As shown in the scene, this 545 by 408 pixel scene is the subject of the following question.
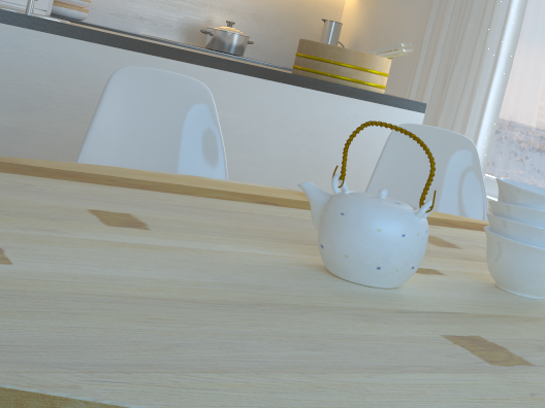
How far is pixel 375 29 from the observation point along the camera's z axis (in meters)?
5.62

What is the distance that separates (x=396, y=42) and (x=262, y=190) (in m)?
3.77

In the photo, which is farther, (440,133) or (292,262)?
(440,133)

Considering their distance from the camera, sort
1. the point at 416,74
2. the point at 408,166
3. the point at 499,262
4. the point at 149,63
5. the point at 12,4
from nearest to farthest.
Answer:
the point at 499,262
the point at 408,166
the point at 149,63
the point at 12,4
the point at 416,74

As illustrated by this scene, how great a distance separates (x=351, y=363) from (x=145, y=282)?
252 millimetres

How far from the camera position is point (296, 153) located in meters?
3.26

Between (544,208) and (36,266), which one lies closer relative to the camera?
(36,266)

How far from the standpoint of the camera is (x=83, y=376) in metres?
0.71

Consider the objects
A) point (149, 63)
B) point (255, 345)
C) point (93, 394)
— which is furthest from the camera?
point (149, 63)

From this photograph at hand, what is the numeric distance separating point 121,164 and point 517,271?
1130mm

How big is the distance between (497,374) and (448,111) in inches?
155

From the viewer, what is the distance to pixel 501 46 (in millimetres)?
4505

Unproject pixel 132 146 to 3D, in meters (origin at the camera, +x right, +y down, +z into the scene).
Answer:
(-0.33, -0.14, 2.20)

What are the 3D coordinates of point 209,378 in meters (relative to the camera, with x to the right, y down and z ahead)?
(-0.05, 0.14, 0.76)

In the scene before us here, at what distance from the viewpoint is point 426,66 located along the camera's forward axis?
5025 millimetres

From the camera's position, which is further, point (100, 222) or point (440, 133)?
point (440, 133)

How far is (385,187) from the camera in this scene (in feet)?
8.27

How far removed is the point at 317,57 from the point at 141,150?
4.52 ft

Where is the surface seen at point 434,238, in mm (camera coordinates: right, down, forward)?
(302, 65, 1704)

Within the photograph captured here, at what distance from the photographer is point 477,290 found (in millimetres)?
1323

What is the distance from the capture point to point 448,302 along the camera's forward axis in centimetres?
121

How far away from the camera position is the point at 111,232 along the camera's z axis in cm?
120

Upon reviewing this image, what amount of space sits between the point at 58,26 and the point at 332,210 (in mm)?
1809
